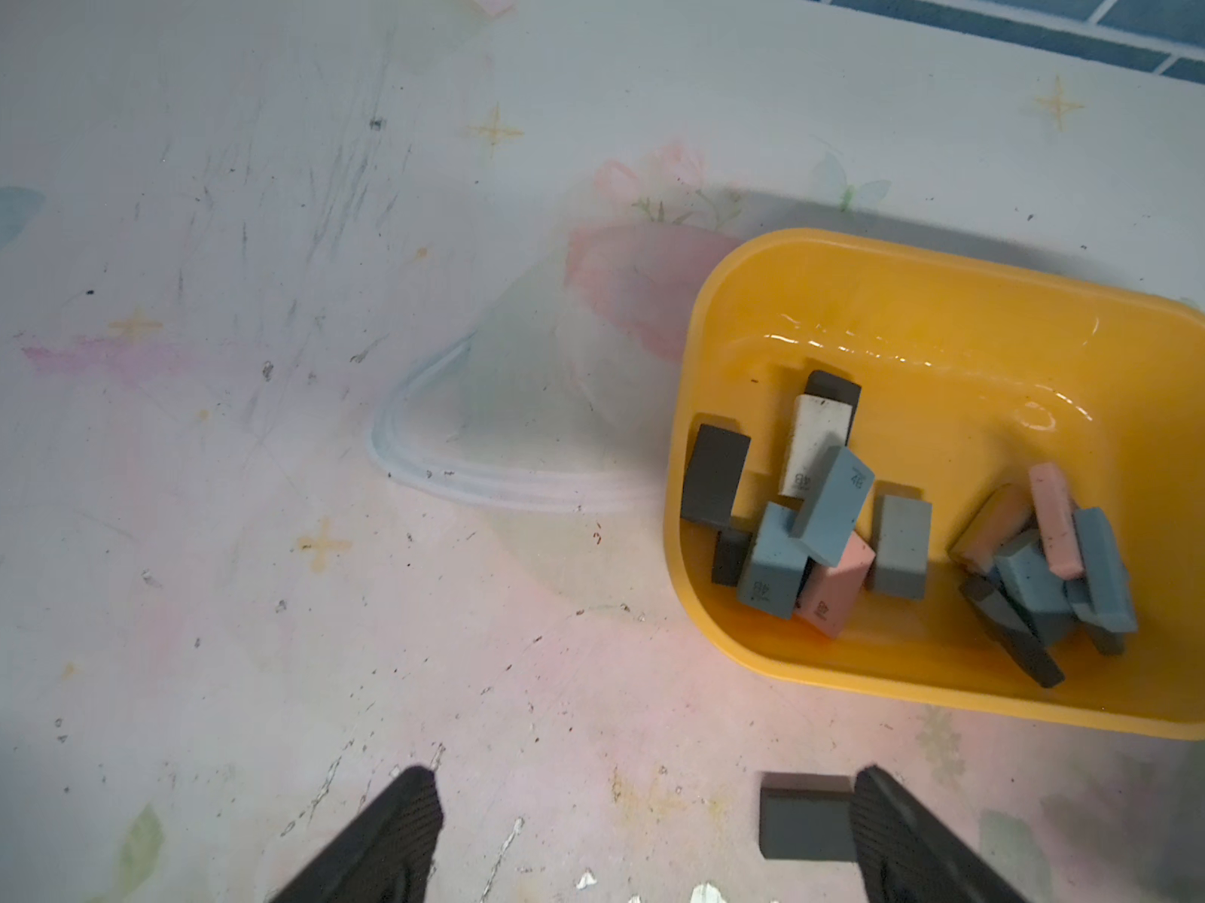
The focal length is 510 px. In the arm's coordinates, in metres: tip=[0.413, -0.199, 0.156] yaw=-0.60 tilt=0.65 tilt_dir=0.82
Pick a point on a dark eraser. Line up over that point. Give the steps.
Dark eraser: pixel (801, 819)
Where the gripper would land: (617, 645)
Offset right in the picture ≈ 0.082 m
Offset up in the picture ≈ -0.069 m
Picture right, in the arm's axes = (cos(yaw), sin(yaw)) = (cos(-0.60), sin(-0.60)) = (0.825, -0.565)
Picture up, in the arm's axes = (-sin(yaw), cos(yaw)) = (0.565, 0.825)
Move = offset right × picture right + offset up × picture up = 0.082 × (0.825, -0.565) + (-0.069) × (0.565, 0.825) = (0.029, -0.103) m
New position = tip + move = (0.413, -0.199) + (0.029, -0.103) = (0.442, -0.302) m
Length of the move = √(0.029² + (-0.103)²) = 0.107 m
Lined up before the move (within 0.02 m)? 0.107 ≥ 0.02, so no
